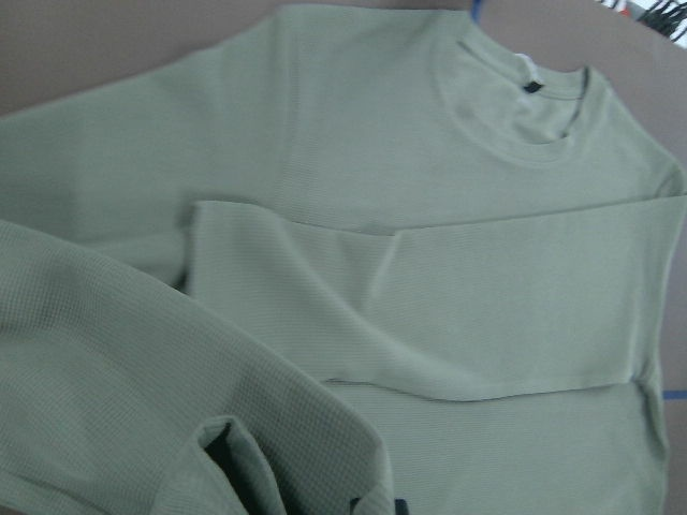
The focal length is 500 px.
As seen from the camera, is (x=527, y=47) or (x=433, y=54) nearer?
(x=433, y=54)

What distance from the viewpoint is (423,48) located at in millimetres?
399

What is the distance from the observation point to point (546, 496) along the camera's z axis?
17.13 inches

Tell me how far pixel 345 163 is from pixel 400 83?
8.4cm

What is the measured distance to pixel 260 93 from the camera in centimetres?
33.9

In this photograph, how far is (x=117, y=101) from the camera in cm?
30.0

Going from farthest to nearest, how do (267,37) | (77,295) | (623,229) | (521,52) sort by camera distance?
(623,229), (521,52), (267,37), (77,295)

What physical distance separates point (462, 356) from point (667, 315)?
0.881ft

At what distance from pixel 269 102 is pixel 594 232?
32.9 cm

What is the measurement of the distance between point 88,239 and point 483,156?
12.07 inches

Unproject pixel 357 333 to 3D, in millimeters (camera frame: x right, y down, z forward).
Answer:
(10, 52, 360)

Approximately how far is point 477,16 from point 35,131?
34.9 cm

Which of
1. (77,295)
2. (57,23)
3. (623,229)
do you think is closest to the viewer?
(77,295)

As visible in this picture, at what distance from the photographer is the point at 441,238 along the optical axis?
398 millimetres

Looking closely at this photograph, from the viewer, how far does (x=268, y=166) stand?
340 millimetres

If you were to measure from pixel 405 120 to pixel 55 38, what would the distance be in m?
0.238

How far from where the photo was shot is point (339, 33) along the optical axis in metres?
0.367

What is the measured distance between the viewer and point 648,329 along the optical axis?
501 millimetres

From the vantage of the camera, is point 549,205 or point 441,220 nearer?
point 441,220

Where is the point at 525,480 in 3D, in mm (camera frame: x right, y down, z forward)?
(155, 188, 425)

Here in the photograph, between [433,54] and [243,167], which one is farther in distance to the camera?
[433,54]

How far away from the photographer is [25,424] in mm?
224

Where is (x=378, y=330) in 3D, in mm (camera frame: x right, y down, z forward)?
(25, 52, 366)
